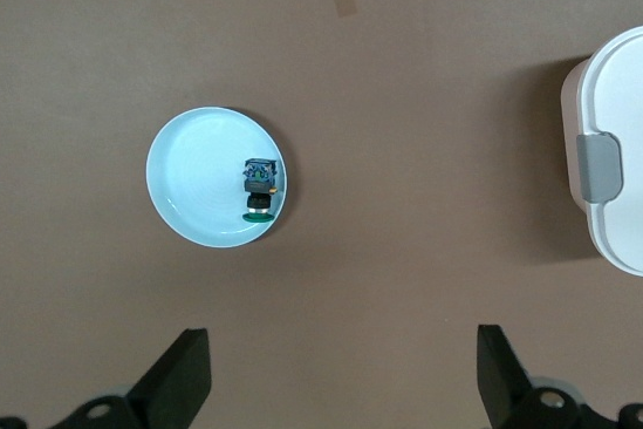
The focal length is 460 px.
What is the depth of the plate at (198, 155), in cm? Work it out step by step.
Actual size ≈ 18.2 cm
Opposite edges: (216, 108), (216, 246)
Size in the image = 246 - 108 = 138 px
Depth = focal length × actual size / size in the image = 460 × 18.2 / 138 = 60.7 cm
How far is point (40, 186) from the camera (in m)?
0.618
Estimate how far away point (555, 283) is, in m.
0.597
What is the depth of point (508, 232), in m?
0.589
